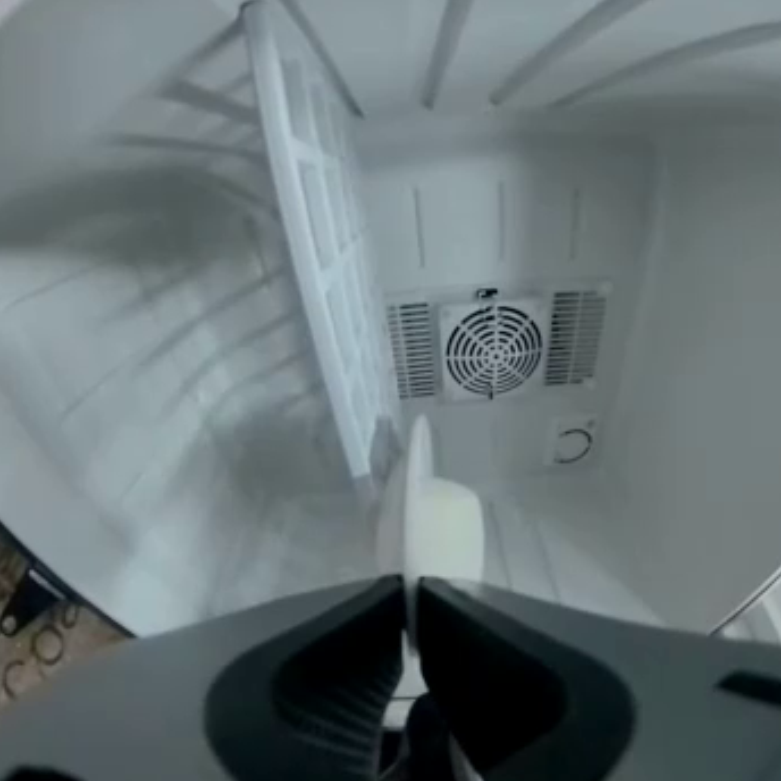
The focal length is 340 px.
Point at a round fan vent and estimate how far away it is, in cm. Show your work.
Pixel: (493, 348)
Endpoints: (446, 350), (541, 350)
Apparent size = 541 - 446 = 95 px
Physical size ≈ 7.8 cm
Depth = focal length · physical size / apparent size = 340 · 7.8 / 95 = 27.9 cm
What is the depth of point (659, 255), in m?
0.21
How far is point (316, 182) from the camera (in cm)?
8.7
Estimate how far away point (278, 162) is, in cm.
6.3
